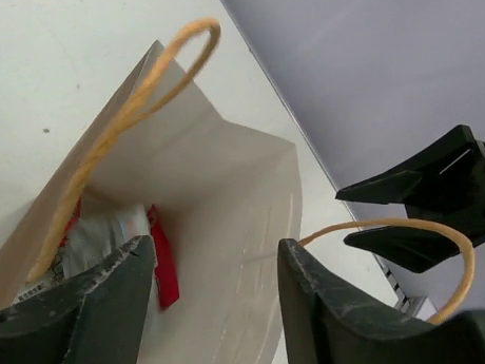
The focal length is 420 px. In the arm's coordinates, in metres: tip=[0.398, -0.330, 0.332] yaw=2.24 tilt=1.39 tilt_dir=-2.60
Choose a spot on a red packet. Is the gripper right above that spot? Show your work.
Red packet: at (165, 272)
Spot straight below the gripper: (25, 342)
Offset right in the picture ≈ 0.069 m
Offset up in the picture ≈ 0.046 m
Picture right, in the arm's axes = (cos(yaw), sin(yaw)) = (cos(2.24), sin(2.24)) = (-0.620, 0.784)
Picture up, in the arm's axes = (-sin(yaw), cos(yaw)) = (-0.784, -0.620)
Move = offset right × picture right + offset up × picture up = 0.069 × (-0.620, 0.784) + 0.046 × (-0.784, -0.620) = (-0.079, 0.026) m
New position = tip + move = (0.398, -0.330) + (-0.079, 0.026) = (0.319, -0.304) m
Distance to move = √((-0.079)² + 0.026²) = 0.083 m
Lined up (within 0.02 m)? 0.083 ≥ 0.02, so no
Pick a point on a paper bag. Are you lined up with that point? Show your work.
Paper bag: at (220, 179)
Spot straight below the gripper: (25, 342)
Offset right in the picture ≈ 0.068 m
Offset up in the picture ≈ 0.096 m
Picture right, in the arm's axes = (cos(yaw), sin(yaw)) = (cos(2.24), sin(2.24)) = (-0.620, 0.784)
Picture up, in the arm's axes = (-sin(yaw), cos(yaw)) = (-0.784, -0.620)
Move = offset right × picture right + offset up × picture up = 0.068 × (-0.620, 0.784) + 0.096 × (-0.784, -0.620) = (-0.117, -0.006) m
New position = tip + move = (0.398, -0.330) + (-0.117, -0.006) = (0.281, -0.336) m
Distance to move = √((-0.117)² + (-0.006)²) = 0.117 m
Lined up (within 0.02 m)? 0.117 ≥ 0.02, so no
